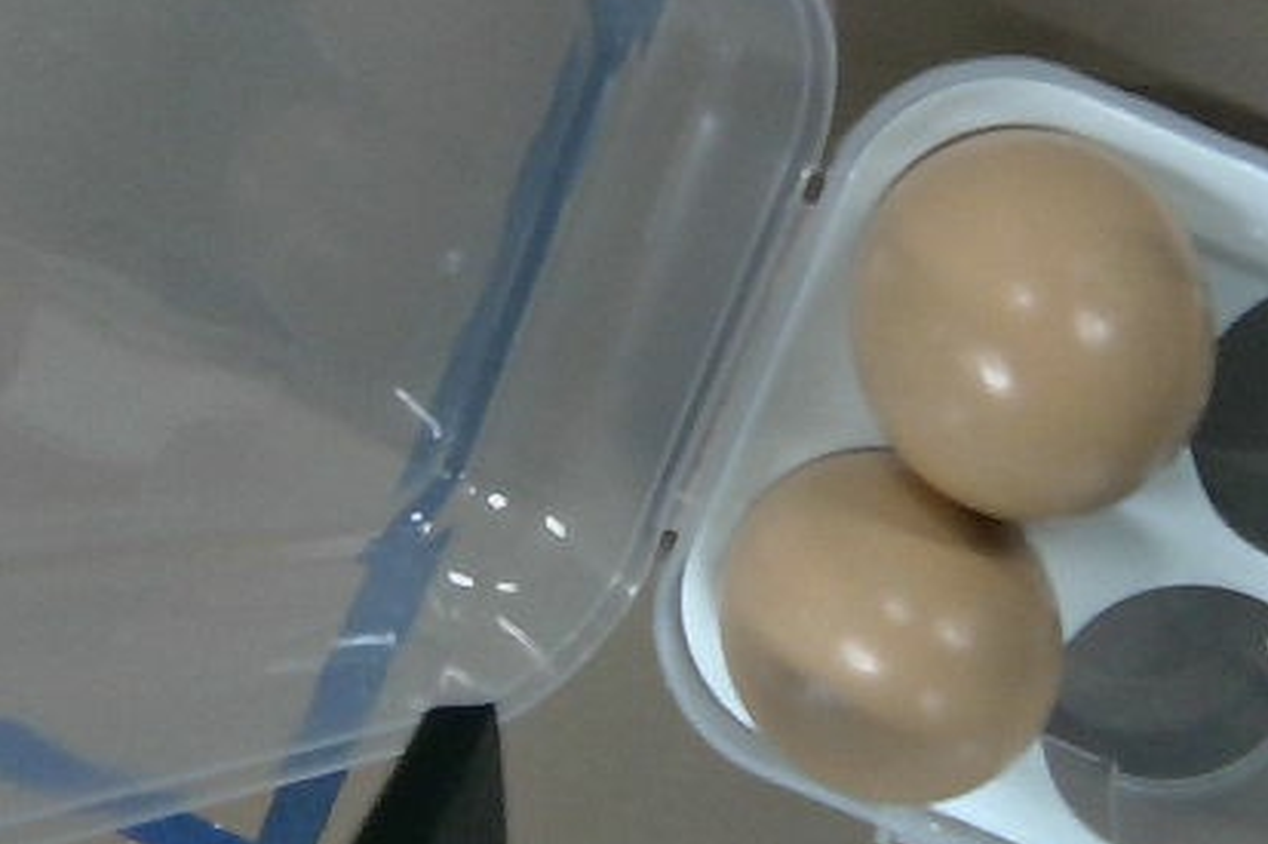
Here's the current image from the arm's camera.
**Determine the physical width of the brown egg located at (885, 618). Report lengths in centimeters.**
4.1 cm.

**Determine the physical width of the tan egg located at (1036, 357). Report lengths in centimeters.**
3.9 cm.

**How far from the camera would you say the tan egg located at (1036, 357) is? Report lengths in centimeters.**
15.2 cm.

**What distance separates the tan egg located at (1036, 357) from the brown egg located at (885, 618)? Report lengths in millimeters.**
34 mm.

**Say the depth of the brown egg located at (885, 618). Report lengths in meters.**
0.159 m.

